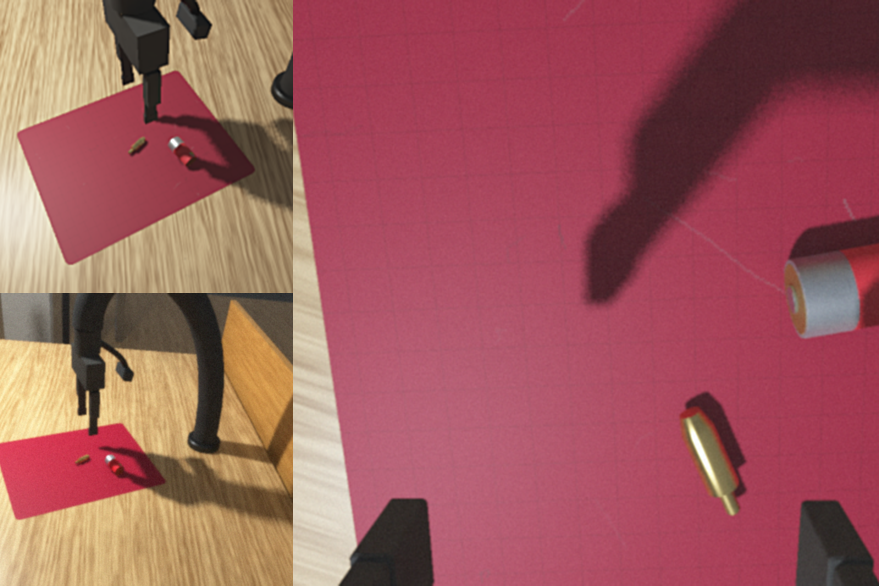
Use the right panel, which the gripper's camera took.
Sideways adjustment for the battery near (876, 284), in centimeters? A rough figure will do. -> Right by 8 centimeters
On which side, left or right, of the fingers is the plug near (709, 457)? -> Right
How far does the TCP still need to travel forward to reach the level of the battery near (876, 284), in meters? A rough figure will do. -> 0.06 meters
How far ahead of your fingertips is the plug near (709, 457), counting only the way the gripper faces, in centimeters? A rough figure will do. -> 7 centimeters
